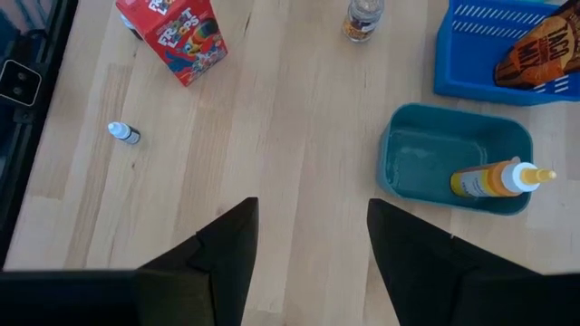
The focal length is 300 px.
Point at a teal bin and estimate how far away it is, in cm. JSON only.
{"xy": [426, 149], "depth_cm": 36.6}
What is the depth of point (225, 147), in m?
0.37
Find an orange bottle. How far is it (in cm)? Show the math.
Pixel: (494, 182)
Endpoints: (498, 162), (506, 197)
Size in the image = √((506 − 498)² + (197 − 162)²) = 36 px
Actual size ≈ 3.4 cm
Depth = focal length × actual size / size in the image = 300 × 3.4 / 36 = 28.3 cm
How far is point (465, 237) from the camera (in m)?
0.35
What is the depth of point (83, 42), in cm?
38.6
